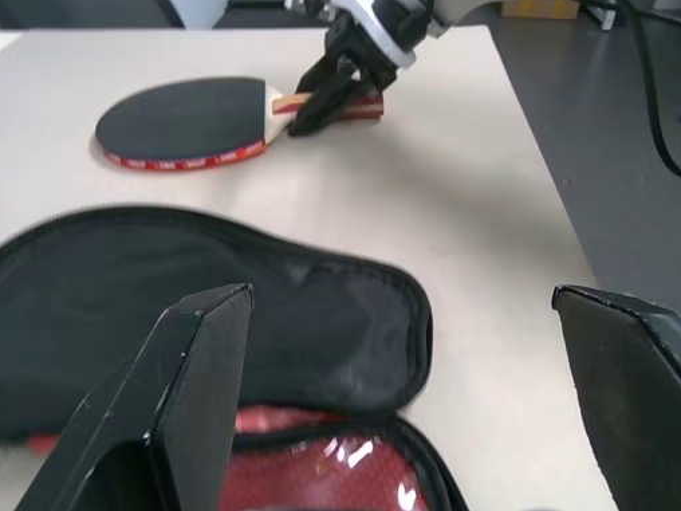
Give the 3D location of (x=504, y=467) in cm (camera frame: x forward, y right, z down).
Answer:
(22.9, 7.3, 9.4)

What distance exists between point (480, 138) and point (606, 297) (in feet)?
1.25

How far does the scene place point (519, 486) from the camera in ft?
0.73

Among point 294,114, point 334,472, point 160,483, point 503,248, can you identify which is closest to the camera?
point 160,483

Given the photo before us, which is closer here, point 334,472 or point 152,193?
point 334,472

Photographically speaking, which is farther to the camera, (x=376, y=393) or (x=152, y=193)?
(x=152, y=193)

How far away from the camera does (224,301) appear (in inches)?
3.49

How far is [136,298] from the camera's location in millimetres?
317

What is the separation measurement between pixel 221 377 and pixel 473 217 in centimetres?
30.8

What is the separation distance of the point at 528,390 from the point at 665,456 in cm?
20.2

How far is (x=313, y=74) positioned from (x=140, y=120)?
0.16 meters

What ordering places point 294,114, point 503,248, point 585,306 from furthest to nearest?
point 294,114
point 503,248
point 585,306

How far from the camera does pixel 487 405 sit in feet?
0.83

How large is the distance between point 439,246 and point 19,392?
0.25 meters

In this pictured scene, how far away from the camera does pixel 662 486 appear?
6.7cm

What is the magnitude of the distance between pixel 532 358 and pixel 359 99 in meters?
0.28

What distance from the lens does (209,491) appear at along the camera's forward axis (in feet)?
0.24

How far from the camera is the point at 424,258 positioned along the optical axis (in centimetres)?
33.5

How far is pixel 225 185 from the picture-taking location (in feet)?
1.35

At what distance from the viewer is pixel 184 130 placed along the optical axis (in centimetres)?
46.2

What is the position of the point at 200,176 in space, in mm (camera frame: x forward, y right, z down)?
(425, -111, -63)

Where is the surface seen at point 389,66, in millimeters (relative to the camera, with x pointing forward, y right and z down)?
(428, 41, -154)

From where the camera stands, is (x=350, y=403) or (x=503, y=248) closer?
(x=350, y=403)
